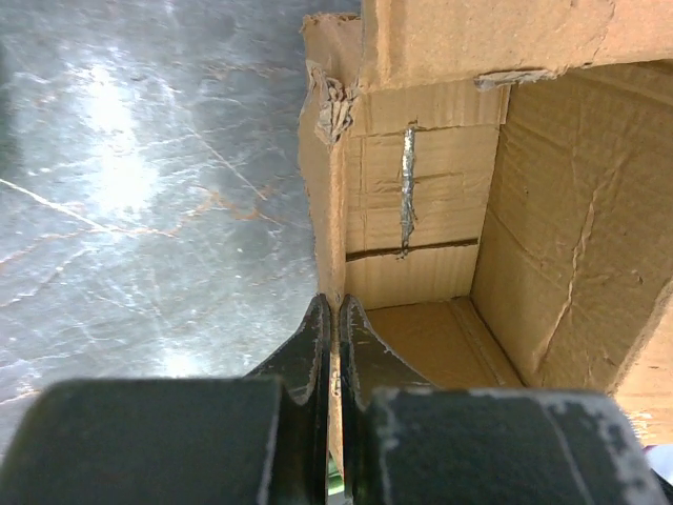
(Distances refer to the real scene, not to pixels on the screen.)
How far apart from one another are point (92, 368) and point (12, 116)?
0.545 ft

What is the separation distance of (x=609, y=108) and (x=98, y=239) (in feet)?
0.879

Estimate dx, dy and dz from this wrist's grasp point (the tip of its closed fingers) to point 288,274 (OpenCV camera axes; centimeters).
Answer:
(-3.5, -0.5, 13.7)

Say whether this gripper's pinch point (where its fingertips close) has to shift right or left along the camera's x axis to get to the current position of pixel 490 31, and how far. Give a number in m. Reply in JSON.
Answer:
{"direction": "right", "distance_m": 0.036}

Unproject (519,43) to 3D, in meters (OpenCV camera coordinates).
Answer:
(0.042, -0.050, 0.097)

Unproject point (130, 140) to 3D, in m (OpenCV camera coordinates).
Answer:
(-0.114, -0.061, 0.220)

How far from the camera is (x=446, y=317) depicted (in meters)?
0.298

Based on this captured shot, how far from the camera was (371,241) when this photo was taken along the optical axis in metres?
0.274

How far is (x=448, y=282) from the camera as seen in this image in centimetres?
30.3

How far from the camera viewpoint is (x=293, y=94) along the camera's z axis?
0.231 m

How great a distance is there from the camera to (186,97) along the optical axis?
217mm

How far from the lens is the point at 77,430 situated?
0.031m

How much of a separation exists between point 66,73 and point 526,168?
241 millimetres

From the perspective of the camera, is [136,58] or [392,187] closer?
[136,58]

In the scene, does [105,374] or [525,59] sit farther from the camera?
[105,374]

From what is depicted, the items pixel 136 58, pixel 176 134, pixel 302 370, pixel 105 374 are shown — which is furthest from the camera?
pixel 105 374

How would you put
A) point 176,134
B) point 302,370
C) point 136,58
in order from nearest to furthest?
point 302,370 < point 136,58 < point 176,134

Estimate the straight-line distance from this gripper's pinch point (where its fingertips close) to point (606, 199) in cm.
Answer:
12.7

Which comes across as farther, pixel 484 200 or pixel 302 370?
pixel 484 200

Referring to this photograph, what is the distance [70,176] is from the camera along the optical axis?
220mm

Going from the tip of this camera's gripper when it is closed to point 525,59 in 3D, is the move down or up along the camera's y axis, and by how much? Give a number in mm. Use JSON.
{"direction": "up", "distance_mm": 67}

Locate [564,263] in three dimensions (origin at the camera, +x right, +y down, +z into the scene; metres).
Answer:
(0.112, 0.005, 0.207)

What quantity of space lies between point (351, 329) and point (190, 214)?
173mm

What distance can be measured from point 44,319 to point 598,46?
0.306 m

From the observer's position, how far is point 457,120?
24.4cm

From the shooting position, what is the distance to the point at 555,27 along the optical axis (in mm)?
98

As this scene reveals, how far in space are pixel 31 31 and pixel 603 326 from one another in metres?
0.295
